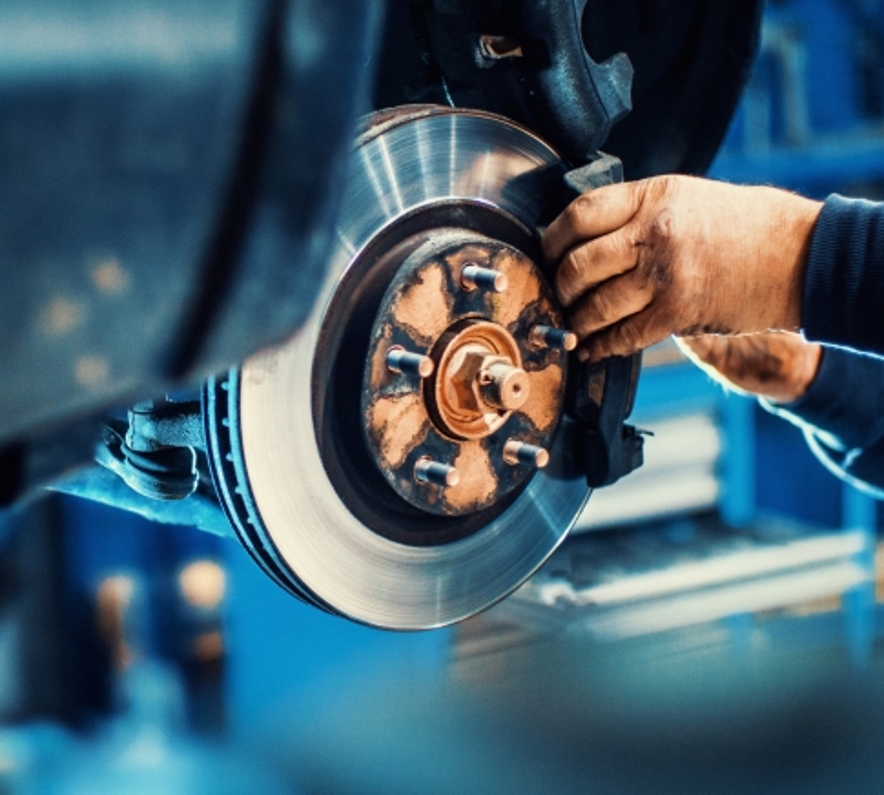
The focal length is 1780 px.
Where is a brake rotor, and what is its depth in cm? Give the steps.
Location: (414, 389)
Edges: (363, 622), (476, 112)
Span in the image = √((476 − 363)² + (622 − 112)²) = 522 px
Physical span ≈ 29.0 cm
Depth = focal length × physical span ÷ span in the image = 1780 × 29.0 ÷ 522 = 98.9 cm
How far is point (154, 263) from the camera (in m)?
0.705
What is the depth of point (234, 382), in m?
0.924
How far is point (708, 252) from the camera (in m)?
1.084
